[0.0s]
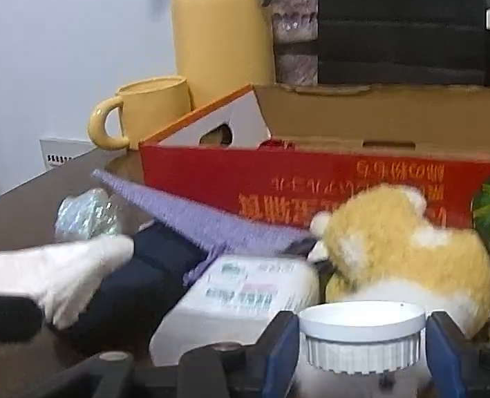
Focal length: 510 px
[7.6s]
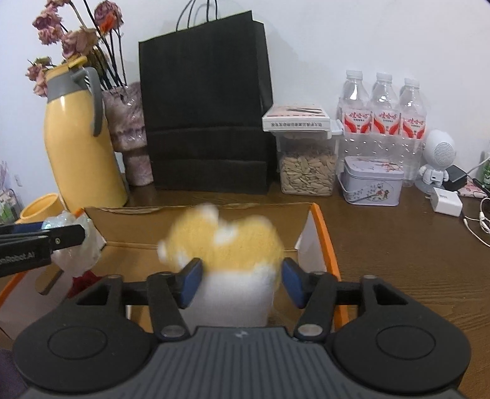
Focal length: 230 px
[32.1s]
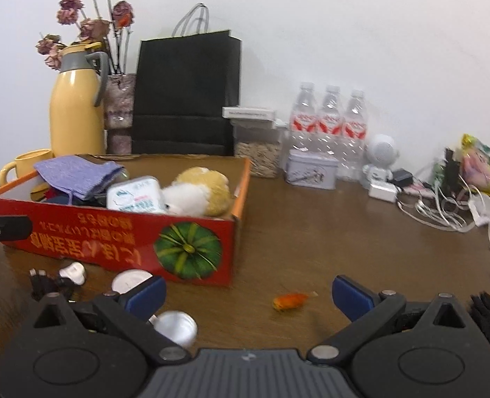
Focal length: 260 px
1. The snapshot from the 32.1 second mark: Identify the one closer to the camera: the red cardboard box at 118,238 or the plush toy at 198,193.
It's the red cardboard box.
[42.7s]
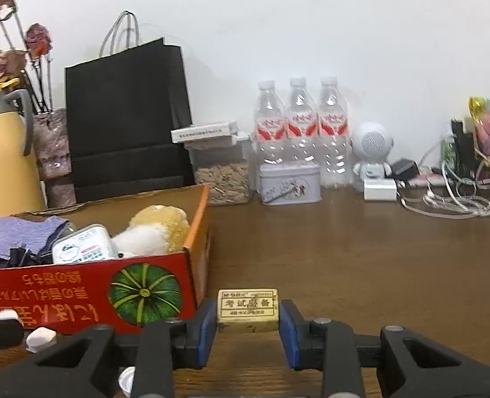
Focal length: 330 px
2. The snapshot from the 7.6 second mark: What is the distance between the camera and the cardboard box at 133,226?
It's roughly 29.2 cm from the lens.
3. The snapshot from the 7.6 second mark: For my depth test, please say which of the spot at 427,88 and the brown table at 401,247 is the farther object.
the spot at 427,88
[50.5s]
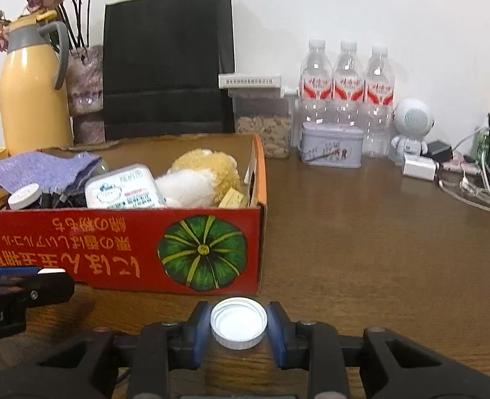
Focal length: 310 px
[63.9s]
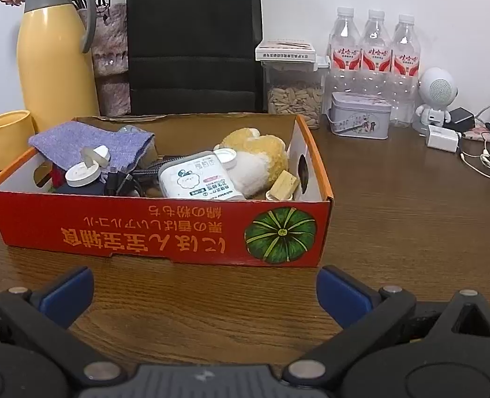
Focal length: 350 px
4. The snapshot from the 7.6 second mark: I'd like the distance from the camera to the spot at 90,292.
It's 6.8 cm away.
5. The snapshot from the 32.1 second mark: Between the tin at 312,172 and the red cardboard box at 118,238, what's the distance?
Looks like 40.6 cm.
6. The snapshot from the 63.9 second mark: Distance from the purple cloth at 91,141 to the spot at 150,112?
Around 22.9 cm, point to point.
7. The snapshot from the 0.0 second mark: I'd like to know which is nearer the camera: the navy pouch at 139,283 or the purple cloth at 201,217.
It's the navy pouch.
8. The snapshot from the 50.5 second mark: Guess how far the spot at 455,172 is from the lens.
The depth is 52.6 cm.
